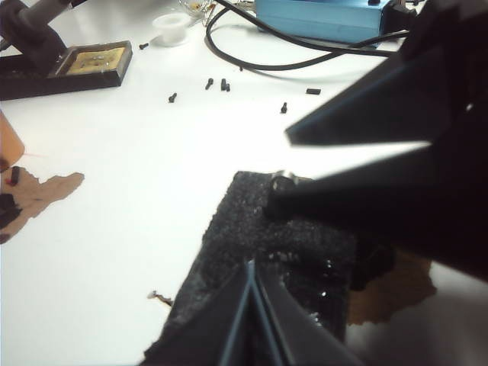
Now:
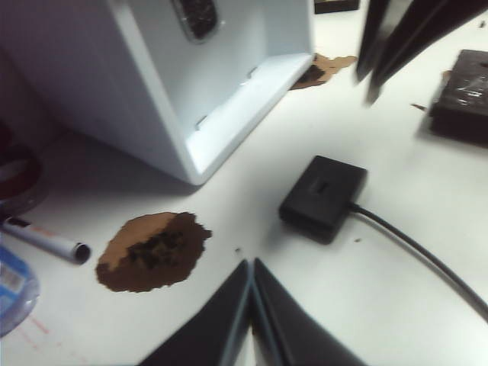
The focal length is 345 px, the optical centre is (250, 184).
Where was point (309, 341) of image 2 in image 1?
on the gripper
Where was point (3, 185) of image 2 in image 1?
out of view
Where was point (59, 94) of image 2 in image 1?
out of view
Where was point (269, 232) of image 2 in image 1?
out of view
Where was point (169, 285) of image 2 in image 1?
out of view
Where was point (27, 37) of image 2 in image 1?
out of view
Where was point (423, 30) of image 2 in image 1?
moved
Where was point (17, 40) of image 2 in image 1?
out of view
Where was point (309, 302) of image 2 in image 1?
out of view
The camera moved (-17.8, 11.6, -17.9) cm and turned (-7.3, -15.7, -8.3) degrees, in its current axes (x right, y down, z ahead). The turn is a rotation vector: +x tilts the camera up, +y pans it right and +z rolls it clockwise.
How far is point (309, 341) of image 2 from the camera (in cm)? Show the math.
Match in image 1: it moves with the camera, so can't triangulate
Depth ≈ 6.8 cm
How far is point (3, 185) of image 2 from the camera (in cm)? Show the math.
Match in image 1: out of view, so can't triangulate
Depth ≈ 36.0 cm
